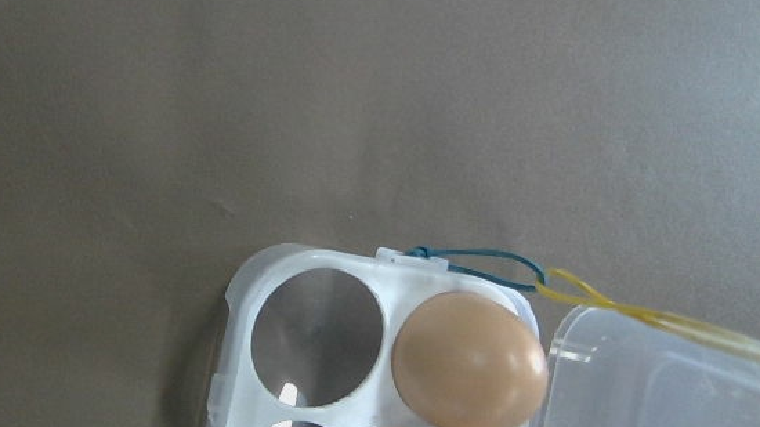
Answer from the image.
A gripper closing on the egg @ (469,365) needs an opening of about 46 millimeters.
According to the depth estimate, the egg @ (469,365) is 189 millimeters from the camera.
